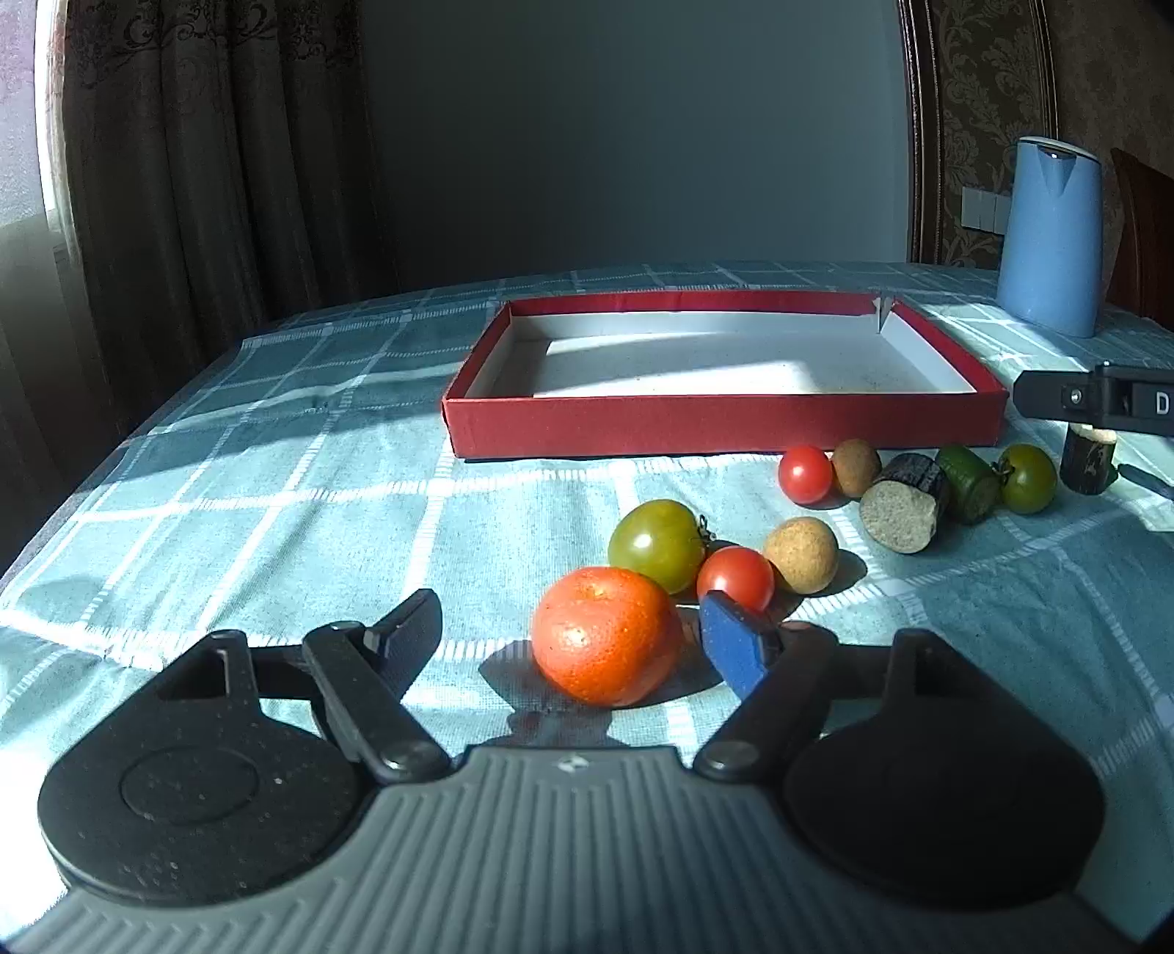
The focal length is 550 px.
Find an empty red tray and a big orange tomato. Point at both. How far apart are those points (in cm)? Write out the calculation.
Empty red tray: at (723, 433), depth: about 26.0 cm
Big orange tomato: at (605, 635), depth: about 14.1 cm
Difference across the image: about 8.9 cm
Depth difference = 26.0 - 14.1 = 11.9 cm
Total distance = sqrt(difference across the image^2 + depth difference^2) = sqrt(8.9^2 + 11.9^2) = 14.9 cm
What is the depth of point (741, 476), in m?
0.253
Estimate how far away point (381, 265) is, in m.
1.253
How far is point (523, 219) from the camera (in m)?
1.175
